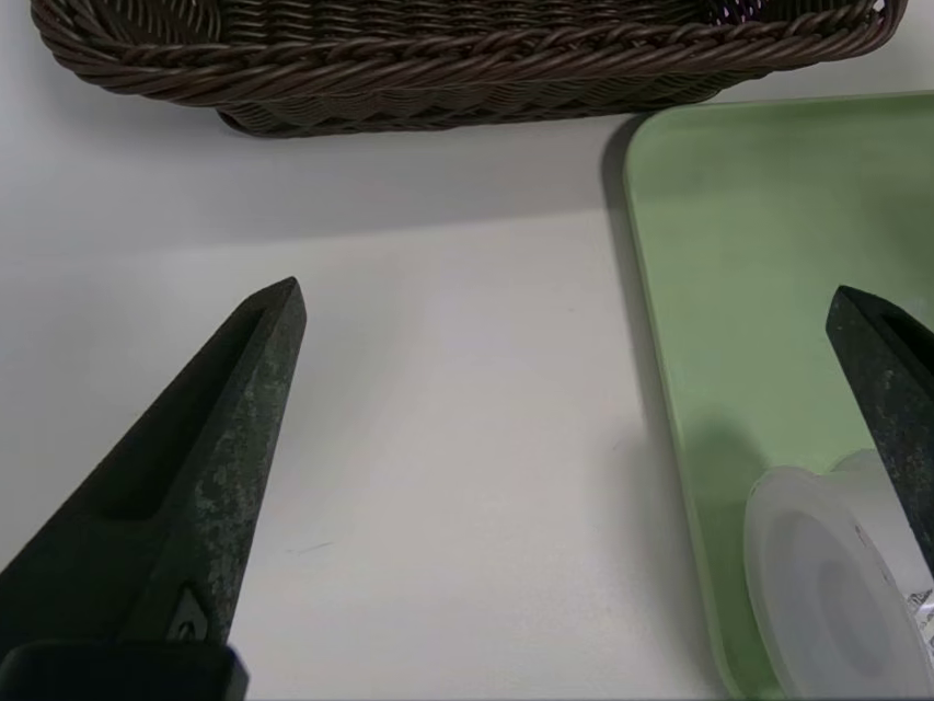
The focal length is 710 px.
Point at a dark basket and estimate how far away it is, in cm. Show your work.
Location: (467, 49)
Endpoints: (39, 32), (894, 32)
Size in pixels = 894 − 39 = 855 px
Physical size ≈ 28.5 cm
Distance from the camera = focal length × physical size / size in pixels = 710 × 28.5 / 855 = 23.7 cm
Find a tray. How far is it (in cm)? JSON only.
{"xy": [795, 203], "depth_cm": 33.4}
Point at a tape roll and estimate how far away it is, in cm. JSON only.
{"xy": [828, 585], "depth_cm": 24.1}
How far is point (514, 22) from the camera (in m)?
0.340
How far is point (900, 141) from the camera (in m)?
0.349
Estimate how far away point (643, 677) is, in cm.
27.3
